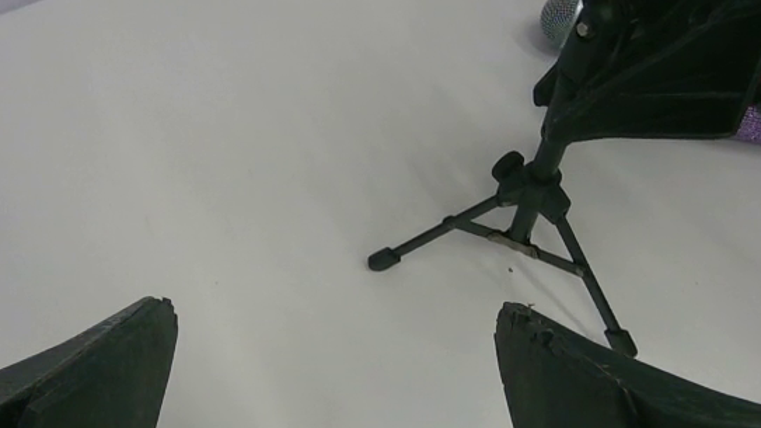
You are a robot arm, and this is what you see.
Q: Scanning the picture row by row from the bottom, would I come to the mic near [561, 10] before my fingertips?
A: no
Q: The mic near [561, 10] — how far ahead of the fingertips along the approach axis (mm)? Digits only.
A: 359
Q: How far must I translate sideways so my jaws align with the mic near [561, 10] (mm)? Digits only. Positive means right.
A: +186
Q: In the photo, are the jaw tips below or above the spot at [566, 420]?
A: above
